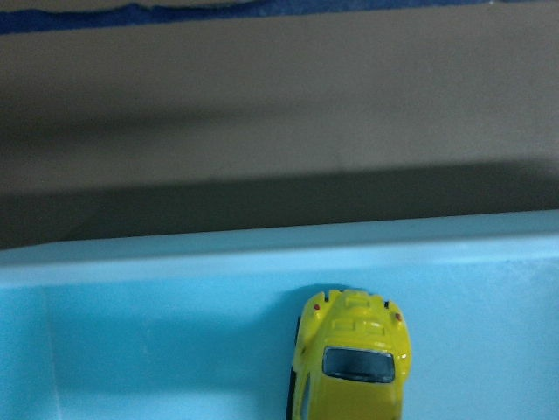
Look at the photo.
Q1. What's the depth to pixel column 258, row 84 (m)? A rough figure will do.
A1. Maybe 0.18 m.

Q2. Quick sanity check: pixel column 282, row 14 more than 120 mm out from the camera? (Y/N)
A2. Y.

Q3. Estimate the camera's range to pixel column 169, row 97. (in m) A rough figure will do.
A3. Depth: 0.18 m.

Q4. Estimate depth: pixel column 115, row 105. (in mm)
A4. Approximately 180 mm.

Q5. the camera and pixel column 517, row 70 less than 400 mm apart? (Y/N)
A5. Y.

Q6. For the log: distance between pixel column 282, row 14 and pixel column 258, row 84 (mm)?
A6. Around 31 mm.

